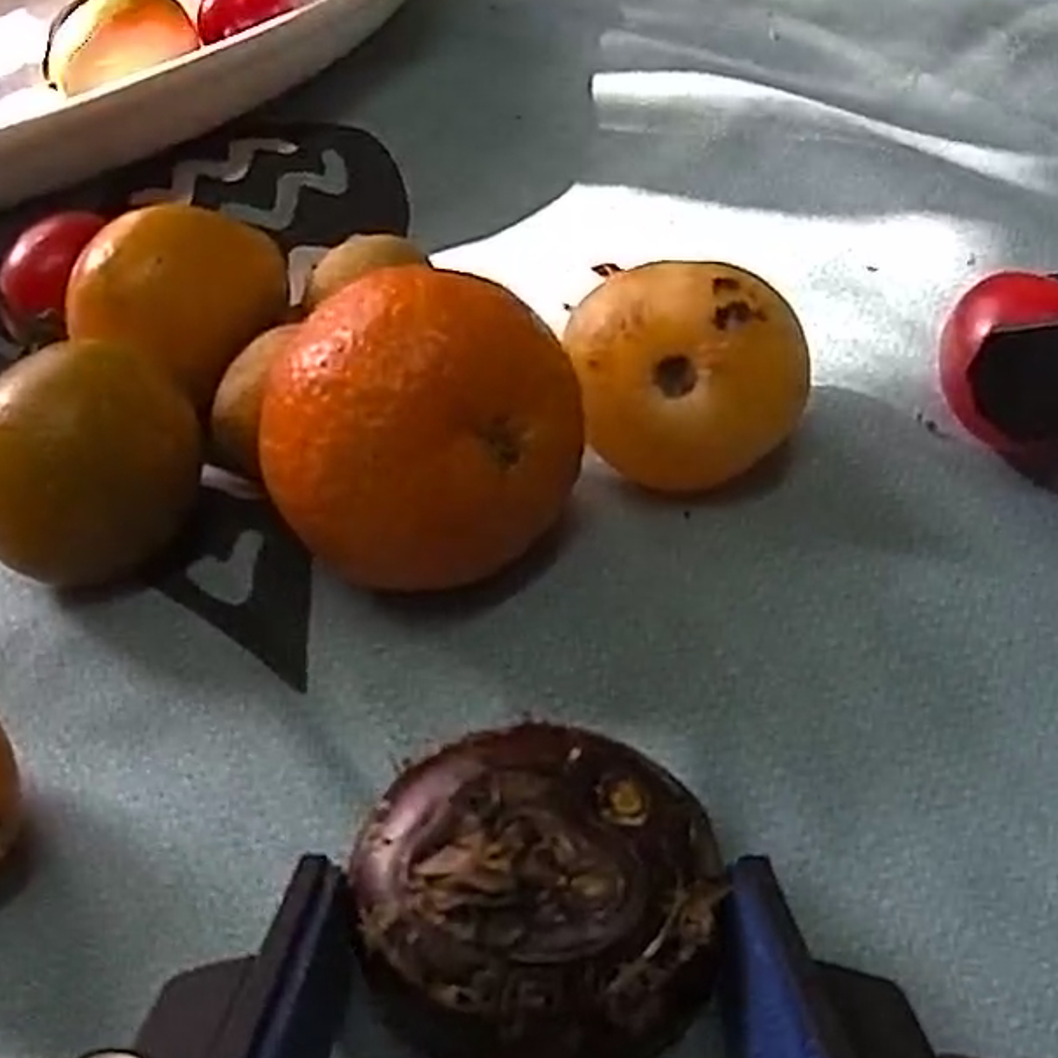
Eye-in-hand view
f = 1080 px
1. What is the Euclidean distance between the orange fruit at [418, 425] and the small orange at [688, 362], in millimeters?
44 mm
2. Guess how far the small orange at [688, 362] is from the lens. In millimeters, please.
152 mm
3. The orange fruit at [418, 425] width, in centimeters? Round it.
4 cm
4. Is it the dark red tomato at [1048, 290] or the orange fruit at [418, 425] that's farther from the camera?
the dark red tomato
